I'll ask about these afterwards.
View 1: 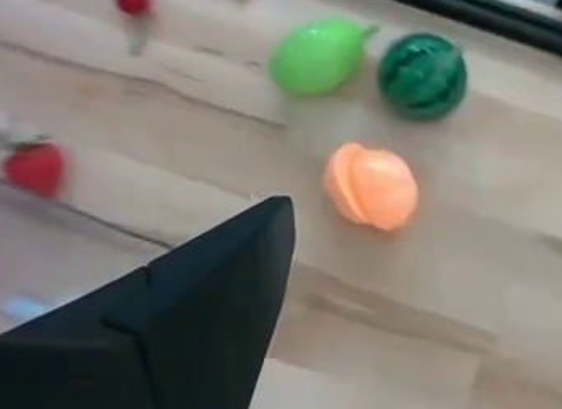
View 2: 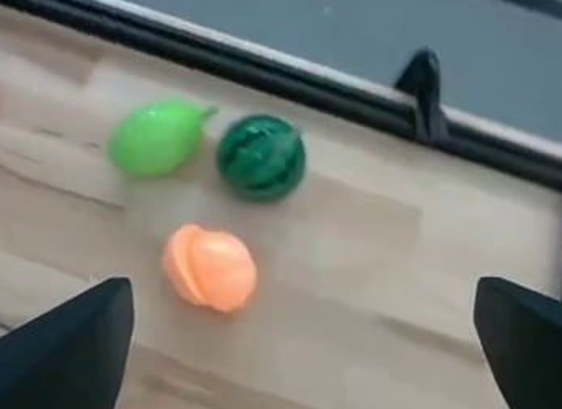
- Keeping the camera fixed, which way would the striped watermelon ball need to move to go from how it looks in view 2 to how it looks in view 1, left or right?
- Right.
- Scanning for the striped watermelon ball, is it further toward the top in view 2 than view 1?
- No.
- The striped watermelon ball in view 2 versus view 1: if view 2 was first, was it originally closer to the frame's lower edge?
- Yes.
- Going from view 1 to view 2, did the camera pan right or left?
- Right.
